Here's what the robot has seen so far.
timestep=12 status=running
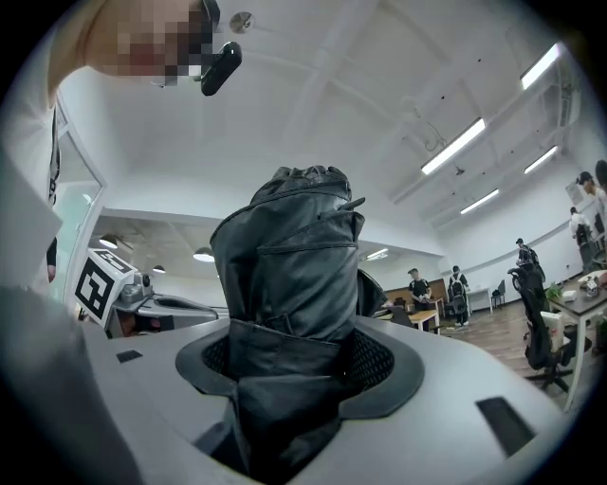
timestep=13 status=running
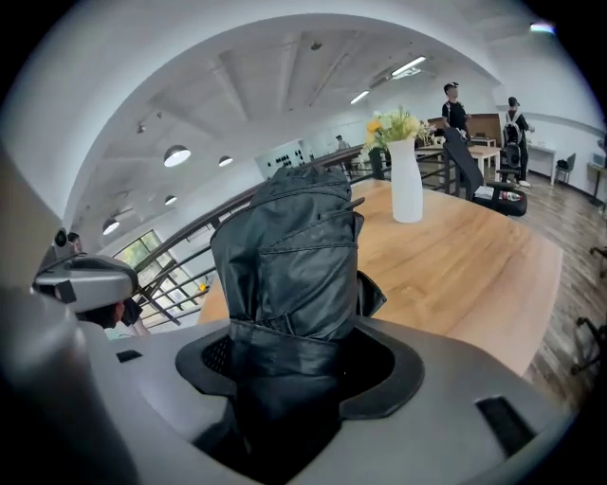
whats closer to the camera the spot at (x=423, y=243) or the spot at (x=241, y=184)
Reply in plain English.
The spot at (x=423, y=243) is closest.
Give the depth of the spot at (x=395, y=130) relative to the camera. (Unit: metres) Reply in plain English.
Approximately 0.26 metres.
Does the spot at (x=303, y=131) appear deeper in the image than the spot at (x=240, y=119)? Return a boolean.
true
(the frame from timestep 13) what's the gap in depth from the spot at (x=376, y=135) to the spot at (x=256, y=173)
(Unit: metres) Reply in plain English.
That's about 5.60 metres.
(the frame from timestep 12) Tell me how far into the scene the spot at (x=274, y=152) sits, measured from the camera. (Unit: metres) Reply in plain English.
Around 2.28 metres.
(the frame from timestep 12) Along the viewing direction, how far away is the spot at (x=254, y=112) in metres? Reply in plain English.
About 1.64 metres.
